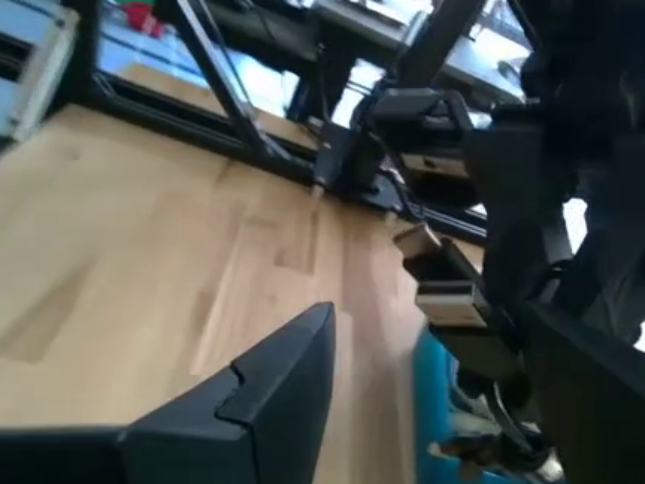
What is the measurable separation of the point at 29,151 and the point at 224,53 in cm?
25.0

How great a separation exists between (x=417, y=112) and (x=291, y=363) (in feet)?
0.428

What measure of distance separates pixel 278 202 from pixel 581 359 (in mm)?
549

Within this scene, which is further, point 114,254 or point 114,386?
point 114,254

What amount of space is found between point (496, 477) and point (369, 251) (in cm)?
32.4

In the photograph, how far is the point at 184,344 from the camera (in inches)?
15.85

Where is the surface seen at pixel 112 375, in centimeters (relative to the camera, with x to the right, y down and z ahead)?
(-14.6, 9.4, 36.2)

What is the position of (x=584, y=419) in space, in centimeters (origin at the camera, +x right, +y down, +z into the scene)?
(4.3, 2.9, 7.4)

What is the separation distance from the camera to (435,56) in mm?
504

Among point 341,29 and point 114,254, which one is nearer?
point 114,254

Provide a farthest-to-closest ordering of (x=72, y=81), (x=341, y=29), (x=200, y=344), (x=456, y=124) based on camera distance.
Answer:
(x=341, y=29) > (x=72, y=81) > (x=200, y=344) > (x=456, y=124)

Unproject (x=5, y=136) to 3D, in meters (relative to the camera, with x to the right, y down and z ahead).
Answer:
(-0.313, -0.105, 0.525)

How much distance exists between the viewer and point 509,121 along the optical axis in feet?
0.501

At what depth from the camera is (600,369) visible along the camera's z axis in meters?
0.069

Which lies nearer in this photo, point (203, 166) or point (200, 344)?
point (200, 344)

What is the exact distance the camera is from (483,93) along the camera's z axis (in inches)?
37.37

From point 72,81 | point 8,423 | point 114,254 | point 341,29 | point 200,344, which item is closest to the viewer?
point 8,423

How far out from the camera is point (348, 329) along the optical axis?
47.7 cm

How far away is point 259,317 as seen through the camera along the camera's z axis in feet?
1.481

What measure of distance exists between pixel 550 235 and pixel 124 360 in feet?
1.075

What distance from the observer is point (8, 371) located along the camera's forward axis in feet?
1.121

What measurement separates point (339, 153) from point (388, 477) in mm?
465

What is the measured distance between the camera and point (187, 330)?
41.4 cm
